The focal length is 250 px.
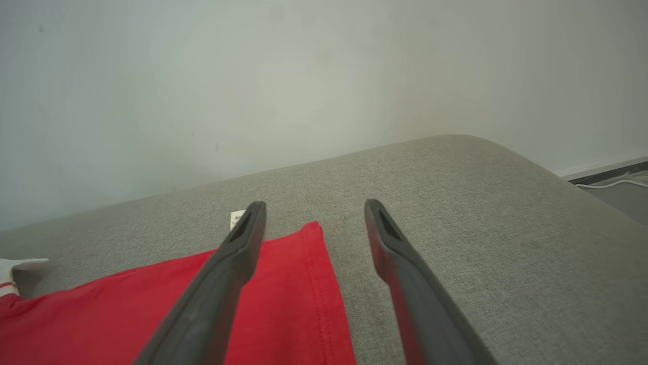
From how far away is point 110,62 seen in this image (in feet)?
1.215

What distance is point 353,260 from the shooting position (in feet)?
0.630

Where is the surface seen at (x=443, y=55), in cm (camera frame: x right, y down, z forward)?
(22.0, -22.8, 44.5)

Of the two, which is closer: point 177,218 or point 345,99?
point 177,218

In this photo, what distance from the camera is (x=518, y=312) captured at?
149mm

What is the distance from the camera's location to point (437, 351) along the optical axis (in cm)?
5.2

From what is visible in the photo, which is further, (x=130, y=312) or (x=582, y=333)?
(x=130, y=312)

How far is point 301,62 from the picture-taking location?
41.7 cm

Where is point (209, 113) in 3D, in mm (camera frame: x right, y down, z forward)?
(-200, -118, 435)

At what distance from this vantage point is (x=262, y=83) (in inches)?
16.71

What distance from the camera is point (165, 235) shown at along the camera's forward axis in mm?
237

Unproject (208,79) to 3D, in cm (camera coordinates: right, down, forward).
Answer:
(-19.0, -16.7, 40.7)

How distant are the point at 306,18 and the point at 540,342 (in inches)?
17.88

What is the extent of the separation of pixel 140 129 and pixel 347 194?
1.299 ft

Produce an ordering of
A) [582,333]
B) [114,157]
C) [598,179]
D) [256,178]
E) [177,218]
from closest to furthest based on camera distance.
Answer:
[582,333] < [177,218] < [256,178] < [114,157] < [598,179]

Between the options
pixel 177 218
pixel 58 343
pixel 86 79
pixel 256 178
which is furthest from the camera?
pixel 86 79

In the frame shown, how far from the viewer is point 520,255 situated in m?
0.183

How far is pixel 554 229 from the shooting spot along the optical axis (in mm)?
201

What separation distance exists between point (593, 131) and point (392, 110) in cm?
56.2

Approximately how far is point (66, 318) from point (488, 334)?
0.951 feet

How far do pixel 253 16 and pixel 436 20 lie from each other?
0.303 m

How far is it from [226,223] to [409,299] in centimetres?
21.6

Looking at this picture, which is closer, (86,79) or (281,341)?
(281,341)
